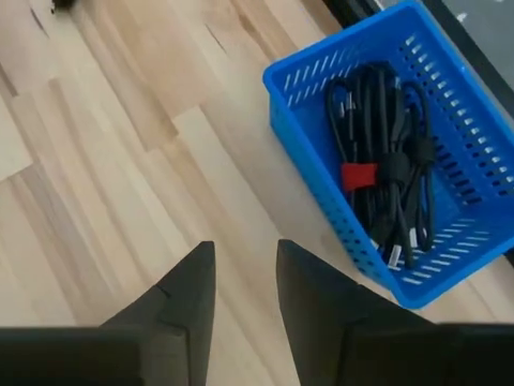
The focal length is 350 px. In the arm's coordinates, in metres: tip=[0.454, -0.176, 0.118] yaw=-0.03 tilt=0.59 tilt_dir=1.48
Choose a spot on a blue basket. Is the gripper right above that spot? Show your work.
Blue basket: pixel (498, 202)
Going straight down, the gripper lands at: (224, 265)
Offset right in the picture ≈ 0.173 m
Offset up in the picture ≈ 0.038 m
Picture right, in the arm's axes = (cos(yaw), sin(yaw)) = (cos(-0.03), sin(-0.03)) = (1.000, -0.030)
Picture up, in the arm's axes = (-sin(yaw), cos(yaw)) = (0.030, 1.000)
Move = offset right × picture right + offset up × picture up = 0.173 × (1.000, -0.030) + 0.038 × (0.030, 1.000) = (0.174, 0.033) m
Target = tip + move = (0.454, -0.176) + (0.174, 0.033) = (0.628, -0.143) m
Length of the move = √(0.174² + 0.033²) = 0.177 m
Lined up (within 0.02 m)? 0.177 ≥ 0.02, so no
